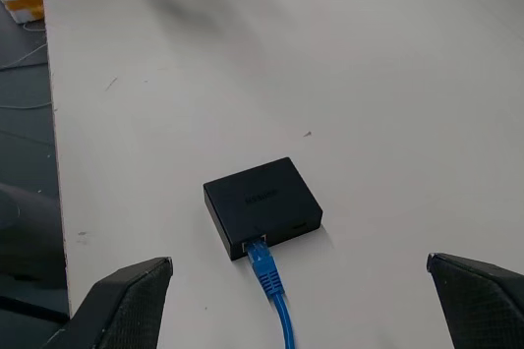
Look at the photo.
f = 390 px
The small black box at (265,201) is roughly 2 inches across.
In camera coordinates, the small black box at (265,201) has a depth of 8 inches.
